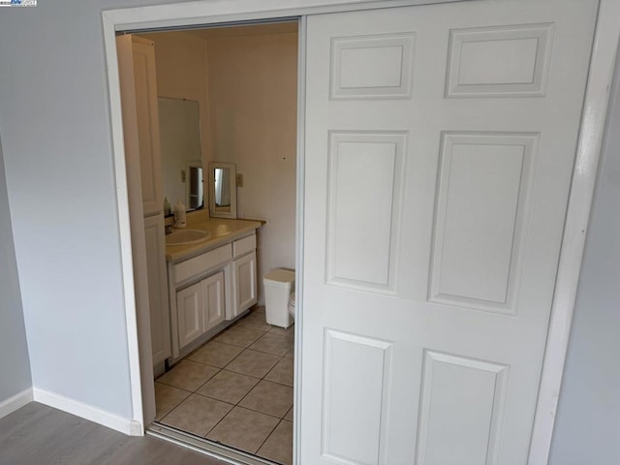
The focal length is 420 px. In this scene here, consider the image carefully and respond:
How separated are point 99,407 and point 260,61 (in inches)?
108

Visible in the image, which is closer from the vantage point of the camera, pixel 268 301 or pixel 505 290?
pixel 505 290

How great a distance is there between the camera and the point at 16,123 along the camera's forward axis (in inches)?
84.4

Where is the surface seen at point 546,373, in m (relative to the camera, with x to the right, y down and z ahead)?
(0.78, 0.47, 1.39)

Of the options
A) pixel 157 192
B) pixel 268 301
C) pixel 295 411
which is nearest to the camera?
pixel 295 411

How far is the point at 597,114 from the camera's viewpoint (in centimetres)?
122

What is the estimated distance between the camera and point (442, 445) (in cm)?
158

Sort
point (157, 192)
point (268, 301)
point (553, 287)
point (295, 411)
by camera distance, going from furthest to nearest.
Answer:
point (268, 301), point (157, 192), point (295, 411), point (553, 287)

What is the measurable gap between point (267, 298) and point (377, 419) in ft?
6.37

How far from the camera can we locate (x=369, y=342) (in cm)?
163

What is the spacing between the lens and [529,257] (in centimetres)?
136

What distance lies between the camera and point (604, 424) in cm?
137

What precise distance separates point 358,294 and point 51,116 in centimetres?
170

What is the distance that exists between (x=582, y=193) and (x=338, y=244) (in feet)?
2.64

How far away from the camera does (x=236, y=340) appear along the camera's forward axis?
3270 millimetres

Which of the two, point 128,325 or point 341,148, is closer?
point 341,148

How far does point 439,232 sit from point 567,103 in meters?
0.53

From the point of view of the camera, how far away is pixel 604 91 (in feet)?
3.92

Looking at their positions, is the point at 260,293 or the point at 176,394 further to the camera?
the point at 260,293

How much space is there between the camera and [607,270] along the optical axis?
129 centimetres

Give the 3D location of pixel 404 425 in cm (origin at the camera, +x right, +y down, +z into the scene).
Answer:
(36, 74, 162)

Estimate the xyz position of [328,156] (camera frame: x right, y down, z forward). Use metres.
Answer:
(0.07, -0.28, 1.56)

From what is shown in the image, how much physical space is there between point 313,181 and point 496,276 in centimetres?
72
